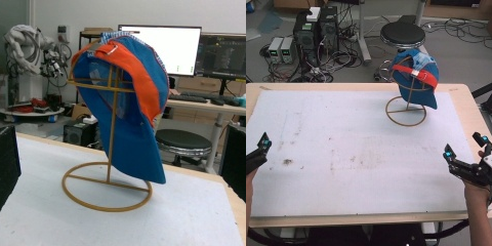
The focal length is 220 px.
Q: Using depth, how far is the spot at x=74, y=80 from the spot at x=167, y=15 in feet? Roughly is fine. Tell me briefly.
A: Approximately 10 ft.
Q: What's the z-distance of the cap at pixel x=129, y=103 from the camera in feet? Roughly is fine. Tell me briefly.
A: 1 ft from the camera.
Q: I'd like the distance from the camera to the spot at x=195, y=30. Give it in feet. Roughly is fine. Tell me briefly.
A: Close to 5 ft.
Q: What's the depth to the spot at x=73, y=44 in feet? Roughly is fine. Tell me briefly.
A: About 11 ft.
Q: From where this photo was taken, how far away is the spot at x=39, y=118 in feet? Roughly is fine. Answer in a sentence.
A: It's roughly 10 ft from the lens.
Q: whats closer to the camera the spot at x=74, y=80 or the spot at x=27, y=35
Answer in a sentence.
A: The spot at x=74, y=80 is the nearer one.
Q: depth from camera for the spot at x=167, y=15
Give it in feet. Roughly is fine. Tell me briefly.
A: Somewhere near 9 ft.
